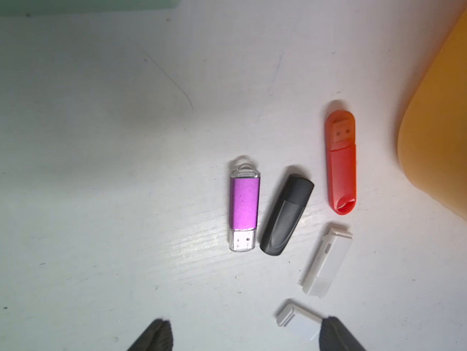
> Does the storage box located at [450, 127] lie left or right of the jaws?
right
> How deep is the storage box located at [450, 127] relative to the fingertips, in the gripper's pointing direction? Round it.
6 cm
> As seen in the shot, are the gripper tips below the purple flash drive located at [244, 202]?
yes
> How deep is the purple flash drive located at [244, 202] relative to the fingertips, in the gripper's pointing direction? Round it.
6 cm
